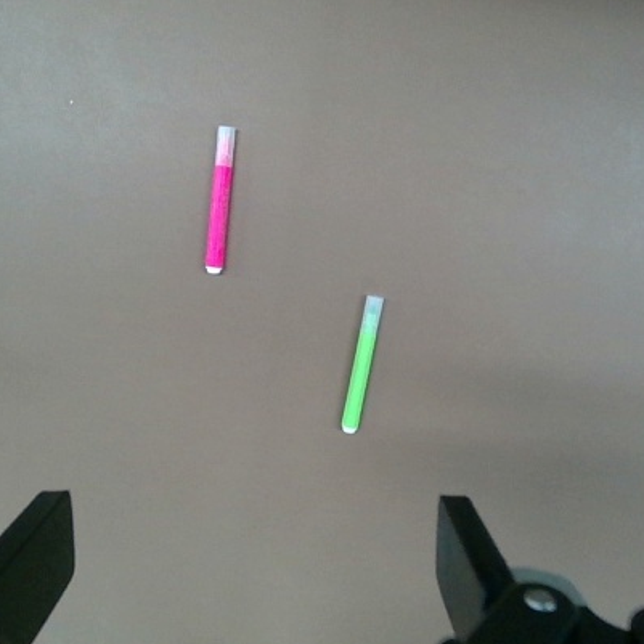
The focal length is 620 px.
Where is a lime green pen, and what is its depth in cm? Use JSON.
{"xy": [374, 302], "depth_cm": 57.9}
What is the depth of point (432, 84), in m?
0.557
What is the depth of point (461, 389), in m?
0.591
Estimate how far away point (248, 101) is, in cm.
56.2
